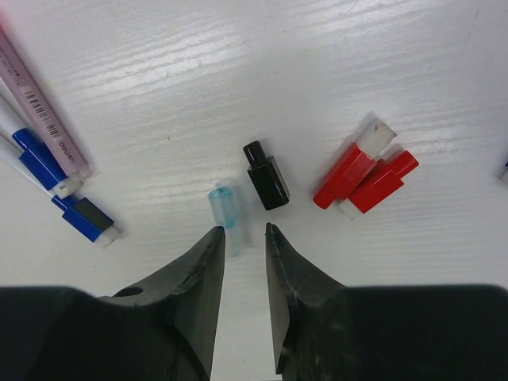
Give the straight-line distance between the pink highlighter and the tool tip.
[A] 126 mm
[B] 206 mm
A

